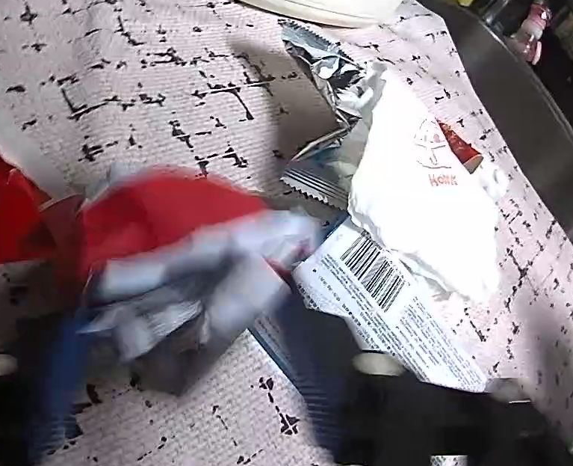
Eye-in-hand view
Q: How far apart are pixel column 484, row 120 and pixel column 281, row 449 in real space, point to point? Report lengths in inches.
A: 13
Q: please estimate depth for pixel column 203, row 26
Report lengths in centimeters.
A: 22
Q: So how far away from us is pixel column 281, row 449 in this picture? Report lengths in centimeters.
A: 15
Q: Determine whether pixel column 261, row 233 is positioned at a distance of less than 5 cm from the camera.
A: no
